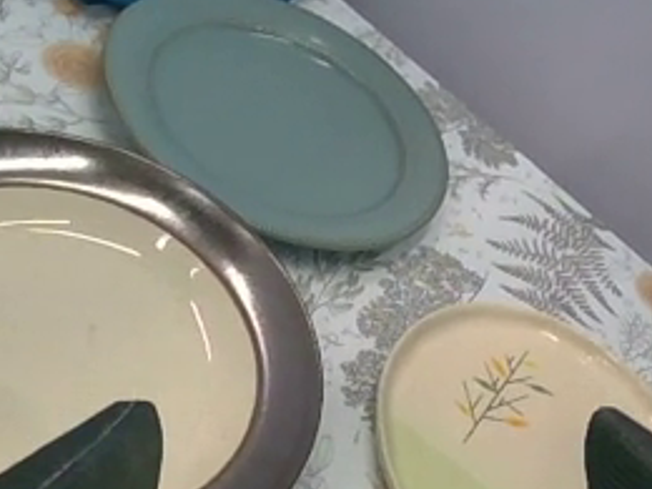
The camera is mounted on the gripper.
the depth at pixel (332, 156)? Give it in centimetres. 60.6 centimetres, roughly.
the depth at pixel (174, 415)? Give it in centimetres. About 43.2 centimetres from the camera.
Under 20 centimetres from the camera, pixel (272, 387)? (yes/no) No.
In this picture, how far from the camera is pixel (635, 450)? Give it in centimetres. 11.8 centimetres, roughly.
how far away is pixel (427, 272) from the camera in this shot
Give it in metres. Looks like 0.587 metres.
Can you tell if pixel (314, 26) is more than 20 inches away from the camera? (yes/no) Yes.
